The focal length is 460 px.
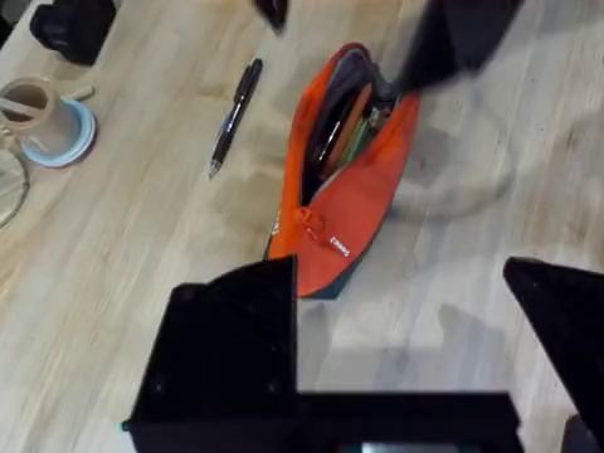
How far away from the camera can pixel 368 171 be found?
0.362 meters

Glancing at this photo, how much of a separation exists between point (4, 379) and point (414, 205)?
16.50 inches

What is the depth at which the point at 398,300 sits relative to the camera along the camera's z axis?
40.9 centimetres

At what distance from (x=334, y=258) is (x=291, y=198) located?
64 mm

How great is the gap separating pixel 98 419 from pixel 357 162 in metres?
0.319

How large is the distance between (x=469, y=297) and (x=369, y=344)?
0.097 meters

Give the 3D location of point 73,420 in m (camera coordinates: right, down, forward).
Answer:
(-0.204, 0.174, 0.407)

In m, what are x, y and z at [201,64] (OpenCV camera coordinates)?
(-0.113, -0.183, 0.520)

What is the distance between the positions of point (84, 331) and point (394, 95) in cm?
37.1

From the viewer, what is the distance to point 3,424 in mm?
412

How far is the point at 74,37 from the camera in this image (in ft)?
1.649

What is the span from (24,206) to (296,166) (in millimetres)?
320

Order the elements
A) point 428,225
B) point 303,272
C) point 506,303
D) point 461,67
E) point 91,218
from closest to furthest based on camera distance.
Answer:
point 461,67
point 303,272
point 506,303
point 428,225
point 91,218

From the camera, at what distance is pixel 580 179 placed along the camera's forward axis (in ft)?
1.398

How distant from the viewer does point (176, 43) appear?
0.534 m

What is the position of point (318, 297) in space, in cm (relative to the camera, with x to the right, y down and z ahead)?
(1.5, 6.4, 41.2)

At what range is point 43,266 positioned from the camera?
46.0 centimetres

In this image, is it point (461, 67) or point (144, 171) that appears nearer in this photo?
point (461, 67)

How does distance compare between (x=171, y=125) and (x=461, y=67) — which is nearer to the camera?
(x=461, y=67)

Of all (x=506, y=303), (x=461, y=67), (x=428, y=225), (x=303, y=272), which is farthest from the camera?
(x=428, y=225)

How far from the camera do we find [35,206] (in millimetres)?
484

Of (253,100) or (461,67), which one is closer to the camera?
(461,67)

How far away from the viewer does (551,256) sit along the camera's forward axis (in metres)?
0.406
